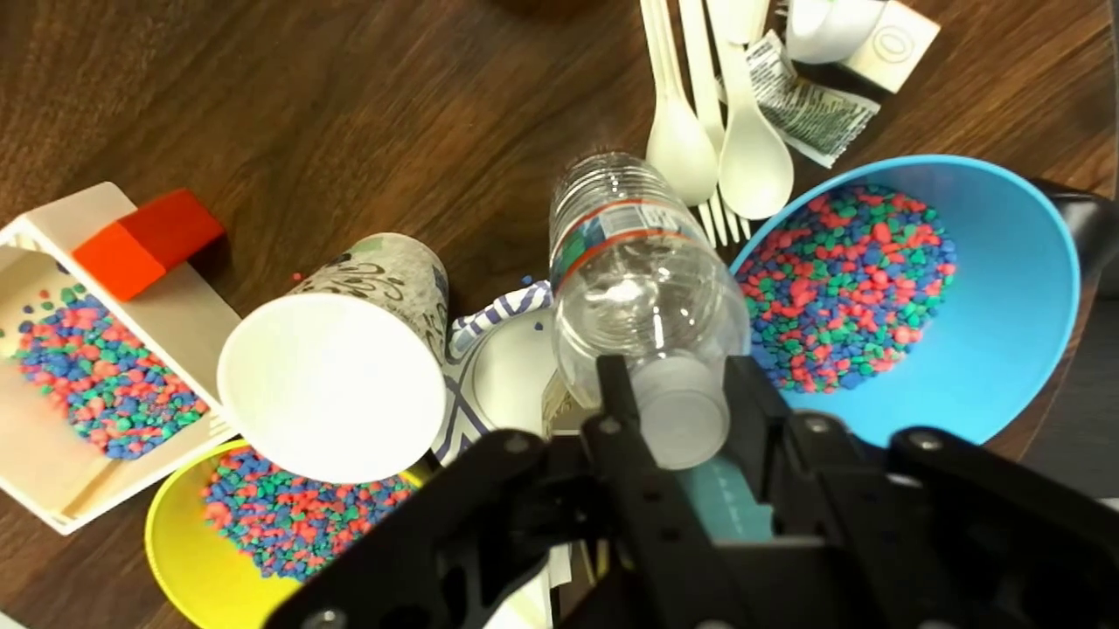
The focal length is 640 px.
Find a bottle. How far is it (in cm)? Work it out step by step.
Pixel: (650, 304)
Endpoints: (556, 314), (744, 307)
Size in the image = sqrt((744 - 556)^2 + (314 - 307)^2) = 188 px
True size ≈ 5.8 cm
Distance from the camera = focal length * true size / size in the image = 640 * 5.8 / 188 = 19.7 cm
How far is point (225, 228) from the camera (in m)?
0.345
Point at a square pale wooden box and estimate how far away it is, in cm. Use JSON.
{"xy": [59, 477], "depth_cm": 35.9}
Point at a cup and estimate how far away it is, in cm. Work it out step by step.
Pixel: (332, 391)
Endpoints: (221, 355), (442, 359)
Size in the image = sqrt((442 - 221)^2 + (359 - 355)^2) = 221 px
True size ≈ 8.4 cm
Distance from the camera = focal length * true size / size in the image = 640 * 8.4 / 221 = 24.3 cm
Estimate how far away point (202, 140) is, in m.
0.325
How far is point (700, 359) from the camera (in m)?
0.176
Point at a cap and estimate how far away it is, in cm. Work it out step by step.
Pixel: (677, 387)
Endpoints: (667, 358), (697, 465)
Size in the image = sqrt((697 - 667)^2 + (465 - 358)^2) = 111 px
True size ≈ 2.9 cm
Distance from the camera = focal length * true size / size in the image = 640 * 2.9 / 111 = 16.7 cm
